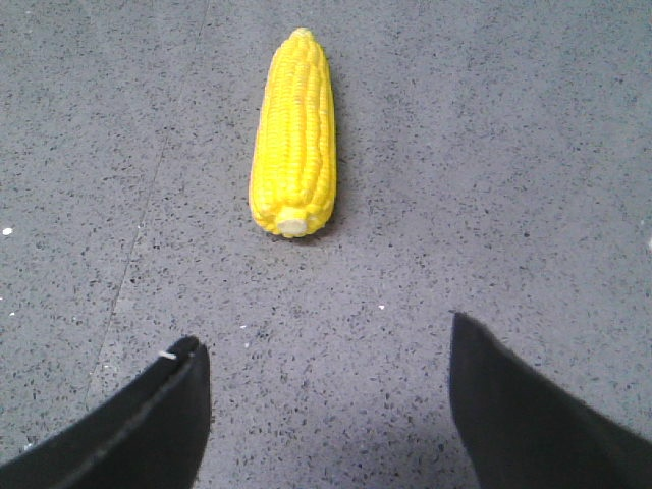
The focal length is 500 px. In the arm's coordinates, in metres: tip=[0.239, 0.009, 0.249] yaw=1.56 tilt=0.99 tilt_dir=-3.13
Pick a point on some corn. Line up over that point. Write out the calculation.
Corn: pixel (292, 178)
Spot straight below the gripper: (345, 485)
Gap right in the image ≈ -0.024 m
Gap up in the image ≈ 0.143 m
Image right, in the arm's axes = (cos(yaw), sin(yaw)) = (cos(1.56), sin(1.56)) = (0.011, 1.000)
Image up, in the arm's axes = (-sin(yaw), cos(yaw)) = (-1.000, 0.011)
Move = gap right * image right + gap up * image up = -0.024 * (0.011, 1.000) + 0.143 * (-1.000, 0.011) = (-0.143, -0.022) m
Goal = tip + move = (0.239, 0.009) + (-0.143, -0.022) = (0.096, -0.013) m
Distance to move = sqrt((-0.143)^2 + (-0.022)^2) = 0.145 m
Lined up to begin with (within 0.02 m)? 0.145 >= 0.02, so no
